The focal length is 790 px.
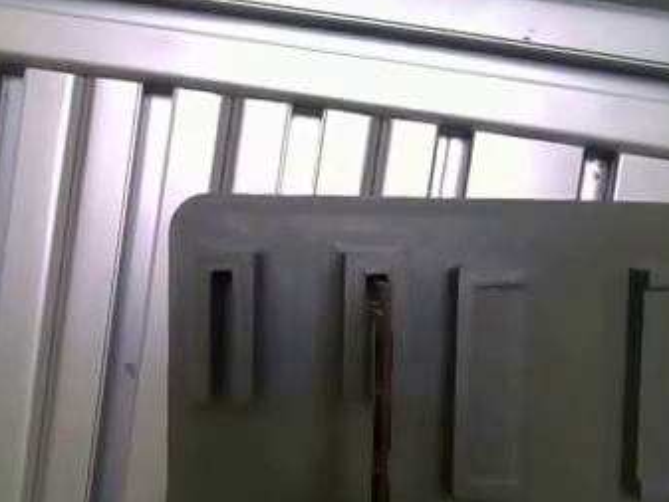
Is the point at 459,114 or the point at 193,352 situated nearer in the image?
the point at 193,352

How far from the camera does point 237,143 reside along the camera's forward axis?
0.690 ft

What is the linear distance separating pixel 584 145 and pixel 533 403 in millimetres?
70

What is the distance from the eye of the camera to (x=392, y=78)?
0.211 metres

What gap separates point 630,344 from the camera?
0.660ft

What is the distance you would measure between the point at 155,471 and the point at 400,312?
79 millimetres

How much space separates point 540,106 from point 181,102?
0.095 metres

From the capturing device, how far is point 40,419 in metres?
0.207

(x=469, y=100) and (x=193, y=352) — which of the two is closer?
(x=193, y=352)

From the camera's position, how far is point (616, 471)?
0.201m

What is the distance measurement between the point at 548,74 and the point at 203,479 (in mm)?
141

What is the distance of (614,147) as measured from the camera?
8.37 inches

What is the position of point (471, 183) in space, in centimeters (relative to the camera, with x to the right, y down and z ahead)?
(3.6, -1.8, 21.0)

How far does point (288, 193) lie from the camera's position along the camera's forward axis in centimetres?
21.0

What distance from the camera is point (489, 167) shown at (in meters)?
0.211

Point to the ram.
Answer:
(378, 401)

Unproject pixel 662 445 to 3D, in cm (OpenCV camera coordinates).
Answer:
(8.3, 4.9, 19.6)
